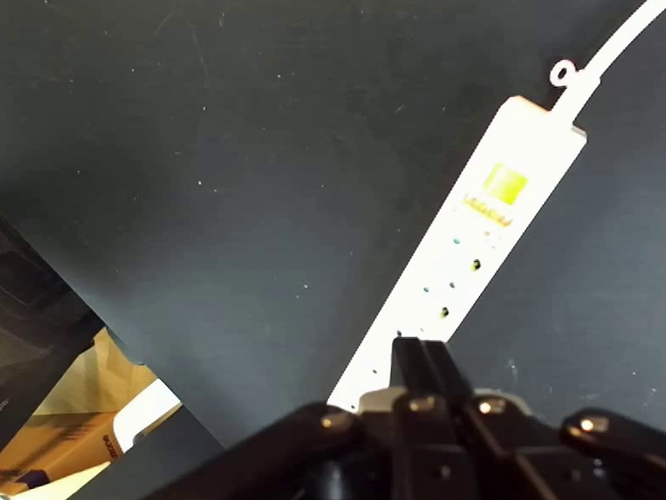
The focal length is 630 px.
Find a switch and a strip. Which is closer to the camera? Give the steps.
Switch: pixel (506, 184), depth ≈ 37.3 cm
Strip: pixel (421, 286), depth ≈ 43.4 cm
Compare the depths: 37.3 < 43.4
Closer to the camera: switch
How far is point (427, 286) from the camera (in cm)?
43.2
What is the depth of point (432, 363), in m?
0.151
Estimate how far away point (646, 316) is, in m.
0.399
